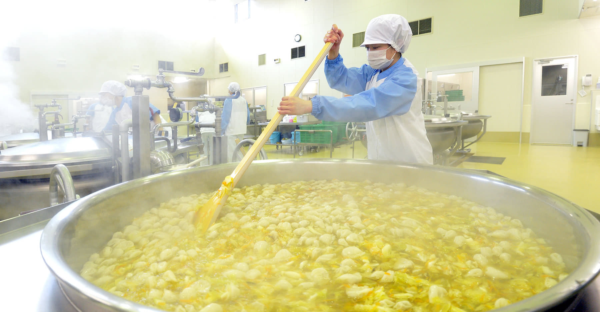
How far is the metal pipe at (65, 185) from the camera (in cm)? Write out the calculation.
Opposite edges: (58, 164), (58, 204)
True span: about 12.7 cm
Apparent span = 204 - 164 = 40 px
Focal length: about 300 px
Depth = focal length * true span / apparent span = 300 * 12.7 / 40 = 95.2 cm
